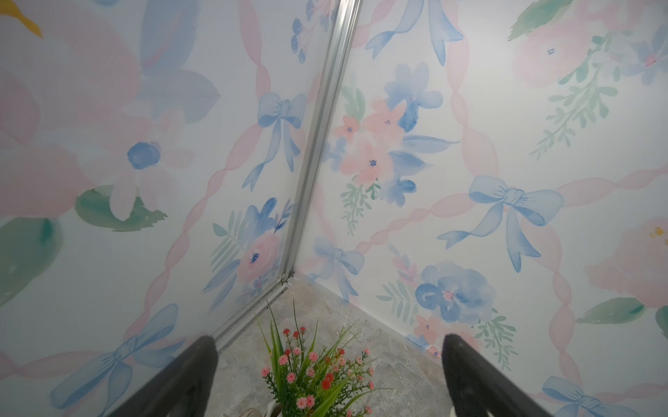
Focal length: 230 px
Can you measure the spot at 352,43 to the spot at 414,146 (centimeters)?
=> 24.0 centimeters
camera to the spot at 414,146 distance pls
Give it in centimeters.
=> 48.5 centimeters
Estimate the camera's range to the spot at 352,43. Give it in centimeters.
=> 48.8 centimeters
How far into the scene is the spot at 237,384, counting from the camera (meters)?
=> 0.377 meters
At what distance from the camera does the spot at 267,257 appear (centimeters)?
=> 57.9 centimeters
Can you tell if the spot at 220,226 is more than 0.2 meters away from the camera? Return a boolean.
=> True
